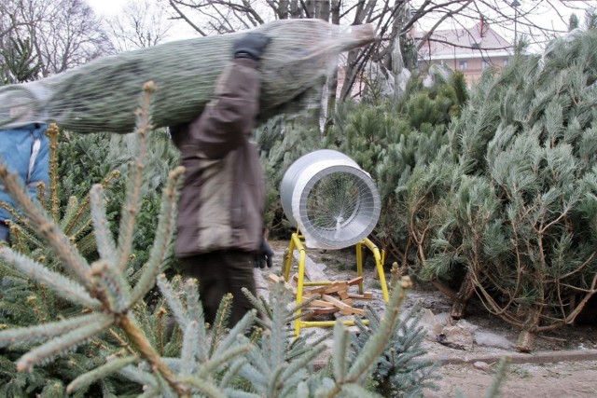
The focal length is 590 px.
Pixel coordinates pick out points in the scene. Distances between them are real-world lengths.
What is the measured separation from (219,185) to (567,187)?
3092 millimetres

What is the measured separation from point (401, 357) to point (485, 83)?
445 cm

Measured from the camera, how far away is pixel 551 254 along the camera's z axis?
4.57 metres

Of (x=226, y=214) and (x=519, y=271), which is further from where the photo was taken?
(x=519, y=271)

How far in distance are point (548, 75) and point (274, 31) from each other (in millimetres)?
4143

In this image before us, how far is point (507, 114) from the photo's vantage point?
223 inches

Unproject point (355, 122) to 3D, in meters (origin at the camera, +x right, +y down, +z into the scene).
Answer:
(0.75, -1.00, 7.76)

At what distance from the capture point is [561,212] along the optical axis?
14.9 ft

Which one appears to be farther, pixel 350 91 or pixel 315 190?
pixel 350 91

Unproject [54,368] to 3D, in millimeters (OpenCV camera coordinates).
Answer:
(-926, 644, 2248)

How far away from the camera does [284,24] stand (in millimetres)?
2680

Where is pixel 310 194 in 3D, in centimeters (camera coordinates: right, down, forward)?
(10, -4, 529)

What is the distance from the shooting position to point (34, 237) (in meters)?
2.50

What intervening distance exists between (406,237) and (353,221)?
1.24 meters

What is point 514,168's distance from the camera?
4.75 meters

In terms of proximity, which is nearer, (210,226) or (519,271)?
(210,226)

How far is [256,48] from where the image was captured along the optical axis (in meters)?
2.49

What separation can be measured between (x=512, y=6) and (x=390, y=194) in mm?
10027

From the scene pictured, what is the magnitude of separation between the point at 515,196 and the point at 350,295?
192 centimetres

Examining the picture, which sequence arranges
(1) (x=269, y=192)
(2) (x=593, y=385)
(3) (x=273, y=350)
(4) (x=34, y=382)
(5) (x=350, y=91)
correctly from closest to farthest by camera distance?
(3) (x=273, y=350), (4) (x=34, y=382), (2) (x=593, y=385), (1) (x=269, y=192), (5) (x=350, y=91)

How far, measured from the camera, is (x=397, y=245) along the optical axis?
265 inches

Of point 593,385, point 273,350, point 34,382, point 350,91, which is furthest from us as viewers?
point 350,91

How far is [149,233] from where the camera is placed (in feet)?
13.0
